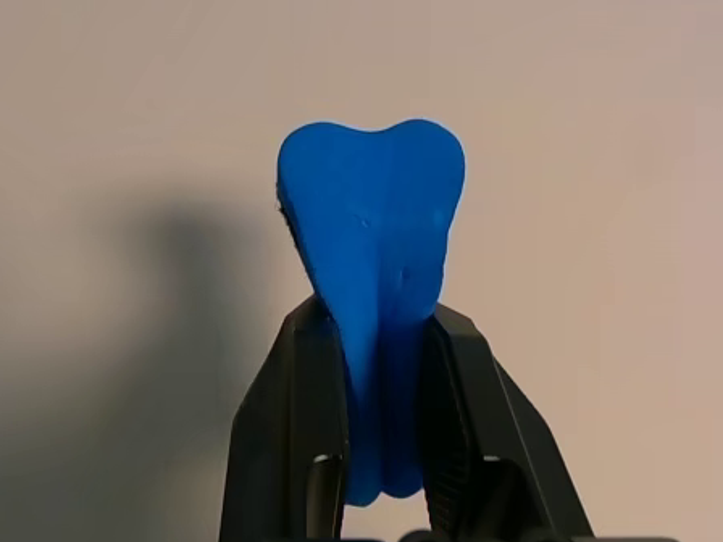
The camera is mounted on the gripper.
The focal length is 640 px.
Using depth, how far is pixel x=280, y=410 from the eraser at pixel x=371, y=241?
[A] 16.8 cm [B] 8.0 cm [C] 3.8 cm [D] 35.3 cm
[C] 3.8 cm
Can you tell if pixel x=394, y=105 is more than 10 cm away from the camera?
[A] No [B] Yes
[B] Yes
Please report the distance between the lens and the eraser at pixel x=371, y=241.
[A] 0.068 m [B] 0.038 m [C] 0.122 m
[C] 0.122 m
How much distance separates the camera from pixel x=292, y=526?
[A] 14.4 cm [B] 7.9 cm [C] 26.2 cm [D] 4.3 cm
[B] 7.9 cm
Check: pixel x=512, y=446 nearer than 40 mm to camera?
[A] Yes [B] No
[B] No
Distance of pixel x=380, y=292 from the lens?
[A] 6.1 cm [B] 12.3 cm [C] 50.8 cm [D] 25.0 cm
[B] 12.3 cm
